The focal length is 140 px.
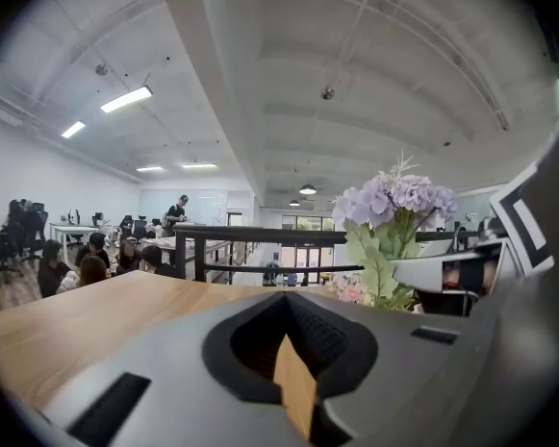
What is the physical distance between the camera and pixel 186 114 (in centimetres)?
256.5

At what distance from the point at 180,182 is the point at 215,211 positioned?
6.088ft

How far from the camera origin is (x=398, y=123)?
2.473 m

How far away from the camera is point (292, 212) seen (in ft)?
18.737

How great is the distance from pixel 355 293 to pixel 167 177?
6.502 meters

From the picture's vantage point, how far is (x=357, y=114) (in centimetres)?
255.4

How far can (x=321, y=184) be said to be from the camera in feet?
19.412

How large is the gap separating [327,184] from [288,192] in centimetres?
175.4

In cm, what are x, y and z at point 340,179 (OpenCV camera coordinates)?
(259.1, -188.6, 580.7)

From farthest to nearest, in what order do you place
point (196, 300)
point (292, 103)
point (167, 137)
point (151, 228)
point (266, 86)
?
point (151, 228) → point (167, 137) → point (292, 103) → point (266, 86) → point (196, 300)

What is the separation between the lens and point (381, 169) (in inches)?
191.91

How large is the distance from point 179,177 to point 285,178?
4138 millimetres

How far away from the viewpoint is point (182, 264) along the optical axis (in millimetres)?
785

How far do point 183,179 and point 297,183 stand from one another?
4505 mm

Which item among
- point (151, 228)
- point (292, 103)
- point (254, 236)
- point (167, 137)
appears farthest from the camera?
point (151, 228)

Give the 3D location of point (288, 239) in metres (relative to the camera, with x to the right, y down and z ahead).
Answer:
(0.050, 0.093, 0.818)

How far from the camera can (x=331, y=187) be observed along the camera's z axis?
6005mm

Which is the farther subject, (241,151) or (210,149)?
(210,149)

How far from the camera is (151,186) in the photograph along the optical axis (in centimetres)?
453.4

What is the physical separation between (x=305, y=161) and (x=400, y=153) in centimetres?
326.4

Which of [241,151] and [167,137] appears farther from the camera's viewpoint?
[167,137]

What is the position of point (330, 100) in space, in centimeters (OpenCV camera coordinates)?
(102.7, -245.6, 228.5)
